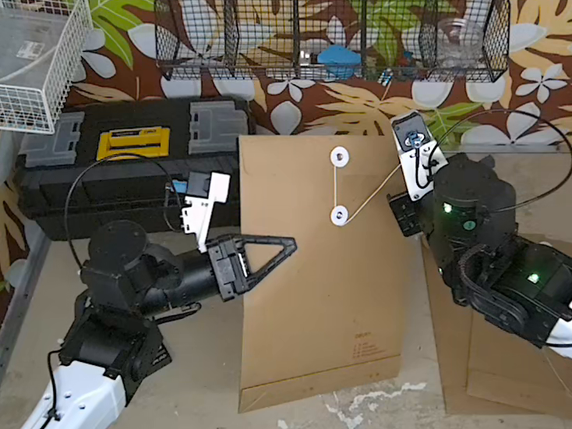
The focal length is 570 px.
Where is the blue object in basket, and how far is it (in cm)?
(342, 61), 96.1 cm
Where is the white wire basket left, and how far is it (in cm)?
(3, 53), 86.3 cm
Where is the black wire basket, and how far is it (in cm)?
(299, 18), 99.1 cm
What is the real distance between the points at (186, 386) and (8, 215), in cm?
45.9
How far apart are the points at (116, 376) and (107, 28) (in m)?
0.723
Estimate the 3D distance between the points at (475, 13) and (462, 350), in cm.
56.9
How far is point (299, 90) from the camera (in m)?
1.162
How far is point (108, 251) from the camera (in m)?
0.549
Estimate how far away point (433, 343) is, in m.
0.953
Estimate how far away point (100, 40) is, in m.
1.066
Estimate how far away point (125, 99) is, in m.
1.175
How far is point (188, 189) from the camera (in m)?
0.634
